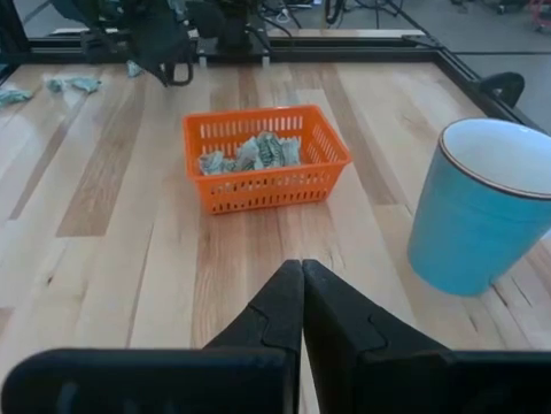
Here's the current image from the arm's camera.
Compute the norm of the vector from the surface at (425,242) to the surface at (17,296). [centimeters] 33.0
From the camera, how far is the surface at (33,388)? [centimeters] 3.6
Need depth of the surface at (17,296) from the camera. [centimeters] 29.0
